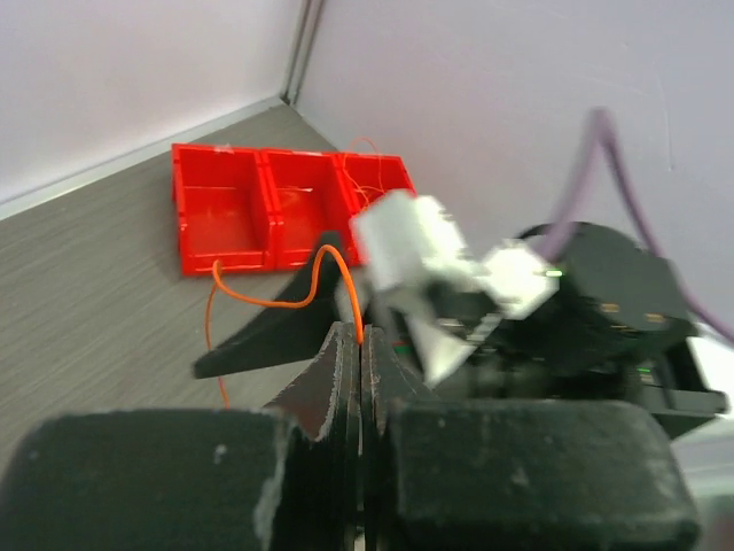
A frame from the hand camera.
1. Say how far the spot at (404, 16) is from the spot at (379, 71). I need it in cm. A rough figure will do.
10 centimetres
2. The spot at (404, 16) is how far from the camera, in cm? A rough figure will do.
68 centimetres
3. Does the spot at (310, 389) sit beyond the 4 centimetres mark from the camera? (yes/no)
yes
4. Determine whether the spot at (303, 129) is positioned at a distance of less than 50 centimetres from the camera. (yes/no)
no
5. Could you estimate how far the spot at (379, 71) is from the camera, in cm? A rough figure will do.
76 centimetres
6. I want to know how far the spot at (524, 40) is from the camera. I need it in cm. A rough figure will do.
60 centimetres
